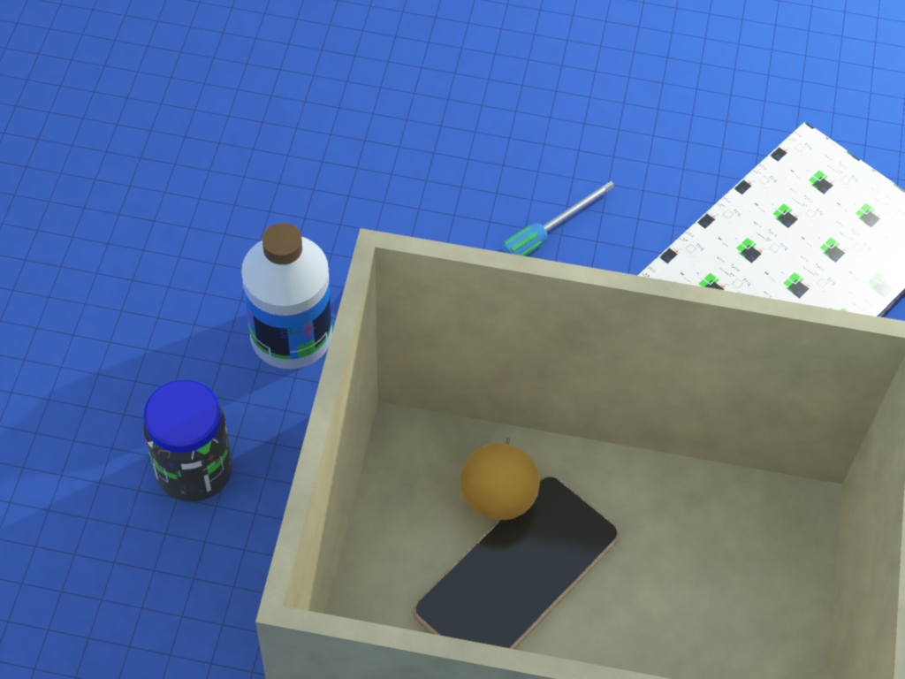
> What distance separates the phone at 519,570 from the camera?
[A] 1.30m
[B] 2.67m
[A] 1.30m
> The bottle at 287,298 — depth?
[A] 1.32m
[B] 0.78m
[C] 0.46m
[A] 1.32m
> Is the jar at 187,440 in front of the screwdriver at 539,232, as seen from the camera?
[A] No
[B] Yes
[B] Yes
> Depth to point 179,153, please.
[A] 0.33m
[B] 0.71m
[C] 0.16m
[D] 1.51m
[D] 1.51m
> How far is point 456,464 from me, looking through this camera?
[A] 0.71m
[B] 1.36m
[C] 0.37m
[B] 1.36m
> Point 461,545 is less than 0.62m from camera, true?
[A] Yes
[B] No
[B] No
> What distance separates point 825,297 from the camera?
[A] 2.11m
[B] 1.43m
[B] 1.43m
